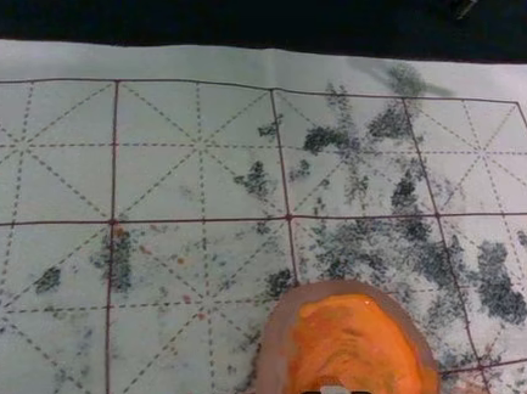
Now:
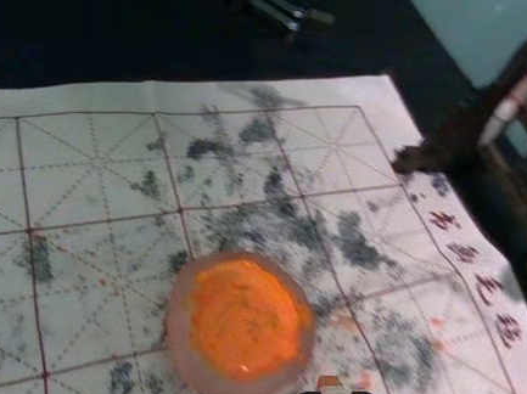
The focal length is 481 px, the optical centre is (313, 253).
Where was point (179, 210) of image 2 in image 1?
[287, 217]
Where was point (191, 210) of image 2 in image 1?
[301, 219]
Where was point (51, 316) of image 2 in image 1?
[123, 336]
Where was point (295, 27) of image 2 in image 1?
out of view
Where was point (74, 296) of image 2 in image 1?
[152, 312]
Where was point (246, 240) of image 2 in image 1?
[363, 265]
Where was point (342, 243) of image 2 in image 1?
[481, 284]
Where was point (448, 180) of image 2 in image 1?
out of view
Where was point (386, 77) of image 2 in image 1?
out of view
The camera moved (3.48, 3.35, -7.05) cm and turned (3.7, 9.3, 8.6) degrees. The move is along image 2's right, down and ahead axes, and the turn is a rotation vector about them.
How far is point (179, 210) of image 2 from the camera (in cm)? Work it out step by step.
Match in image 1: (287, 217)
Lens distortion: small
With the camera's turn undone = (287, 217) rotated by (-3.7, -9.3, -8.6) degrees = (205, 258)
Shift in y = 258 - 210 = 48 px
Pixels from centre = 258 - 253 = 5 px
Depth = (focal length · move down - pixels from centre · move ahead) / shift = (481 · 3.35 - 5 · (-7.05)) / 48 = (1611.35 - (-35.25)) / 48 = 1646.6 / 48 = 34.3 cm
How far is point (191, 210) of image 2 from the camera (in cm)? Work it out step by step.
Match in image 1: (301, 219)
Lens distortion: small
With the camera's turn undone = (301, 219) rotated by (-3.7, -9.3, -8.6) degrees = (220, 258)
Shift in y = 258 - 210 = 48 px
Pixels from centre = 258 - 253 = 5 px
Depth = (focal length · move down - pixels from centre · move ahead) / shift = (481 · 3.35 - 5 · (-7.05)) / 48 = (1611.35 - (-35.25)) / 48 = 1646.6 / 48 = 34.3 cm
